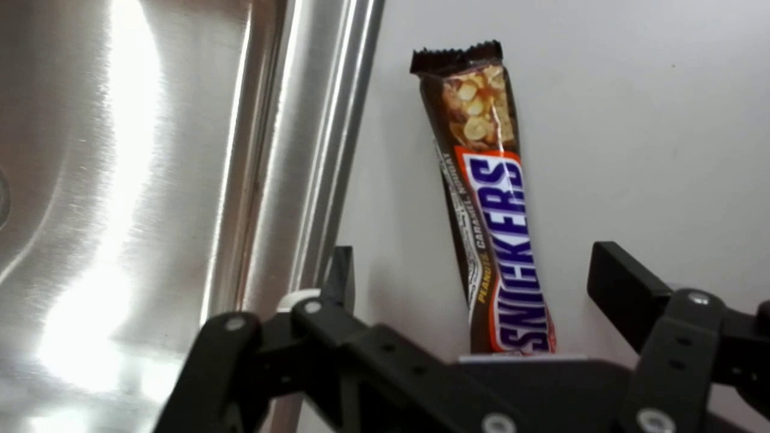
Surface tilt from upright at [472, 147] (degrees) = 72
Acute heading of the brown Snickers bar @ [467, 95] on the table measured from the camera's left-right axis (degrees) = 78
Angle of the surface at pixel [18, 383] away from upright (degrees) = 40
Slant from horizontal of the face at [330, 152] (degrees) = 16
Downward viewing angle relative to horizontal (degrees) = 77
